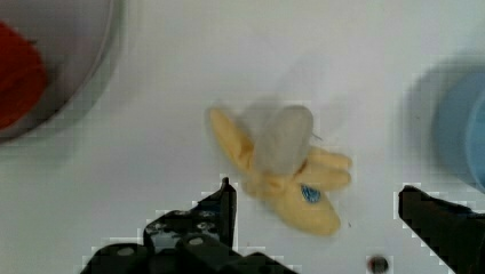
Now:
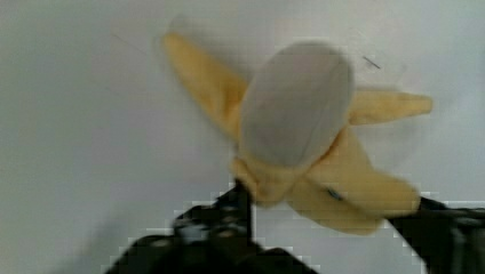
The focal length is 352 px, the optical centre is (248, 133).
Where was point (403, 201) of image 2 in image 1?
moved
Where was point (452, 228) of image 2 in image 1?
on the gripper
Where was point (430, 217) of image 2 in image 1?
on the gripper
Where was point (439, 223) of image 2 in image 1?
on the gripper
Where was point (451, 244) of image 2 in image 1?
on the gripper
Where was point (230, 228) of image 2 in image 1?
on the gripper
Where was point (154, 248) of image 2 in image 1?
on the gripper
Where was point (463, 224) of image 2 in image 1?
on the gripper
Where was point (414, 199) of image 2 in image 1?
on the gripper
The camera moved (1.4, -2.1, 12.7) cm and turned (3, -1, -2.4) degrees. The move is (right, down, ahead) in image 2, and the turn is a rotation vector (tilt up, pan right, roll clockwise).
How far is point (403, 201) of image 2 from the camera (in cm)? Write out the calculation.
Same point in image 1: it moved, so can't triangulate
Estimated depth ≈ 14.6 cm
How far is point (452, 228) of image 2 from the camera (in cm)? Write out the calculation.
Same point in image 1: it moves with the camera, so can't triangulate
Estimated depth ≈ 11.8 cm
